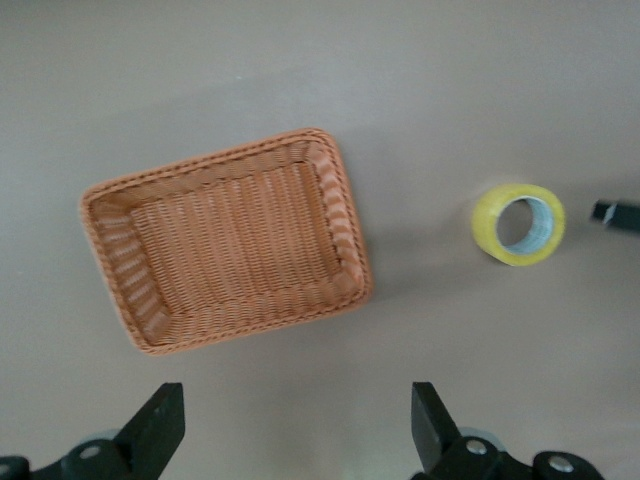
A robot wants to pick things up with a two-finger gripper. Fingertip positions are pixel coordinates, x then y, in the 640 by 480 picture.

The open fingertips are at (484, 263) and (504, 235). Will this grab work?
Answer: Yes

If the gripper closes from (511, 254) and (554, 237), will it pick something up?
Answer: No

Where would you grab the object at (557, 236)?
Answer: [[496, 266], [507, 239]]

